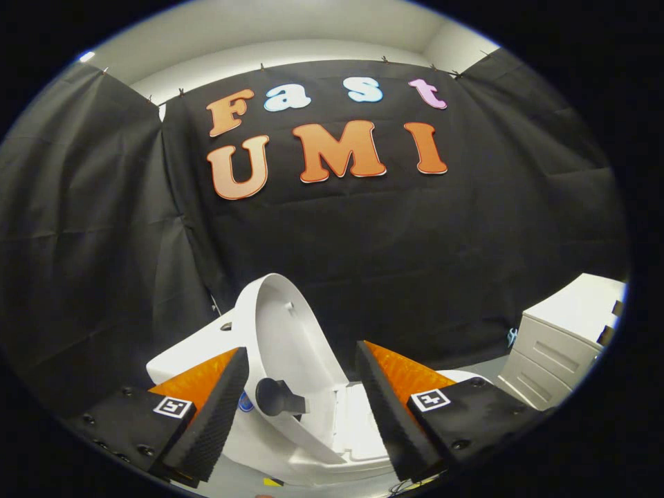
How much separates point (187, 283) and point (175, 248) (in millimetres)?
212

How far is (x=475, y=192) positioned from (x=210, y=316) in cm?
151.5

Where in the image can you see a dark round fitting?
[274, 398]

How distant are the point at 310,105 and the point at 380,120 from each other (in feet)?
1.12

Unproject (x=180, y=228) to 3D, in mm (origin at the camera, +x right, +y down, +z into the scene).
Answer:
(-754, -128, 952)

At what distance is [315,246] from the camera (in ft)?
3.17

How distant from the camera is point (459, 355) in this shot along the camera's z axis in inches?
39.89

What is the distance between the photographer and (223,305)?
41.01 inches

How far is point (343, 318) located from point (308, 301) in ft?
0.62

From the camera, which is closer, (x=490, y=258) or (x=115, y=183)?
(x=115, y=183)

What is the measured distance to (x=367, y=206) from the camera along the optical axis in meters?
0.94

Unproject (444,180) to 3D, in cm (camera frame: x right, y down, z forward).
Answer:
(52.6, -35.9, 91.4)

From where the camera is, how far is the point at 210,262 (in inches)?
39.41

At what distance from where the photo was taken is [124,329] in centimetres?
61.3

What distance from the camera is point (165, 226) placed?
0.91m

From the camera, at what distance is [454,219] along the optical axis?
36.65 inches

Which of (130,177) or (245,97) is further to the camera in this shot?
(245,97)

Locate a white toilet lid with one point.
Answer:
[287,346]
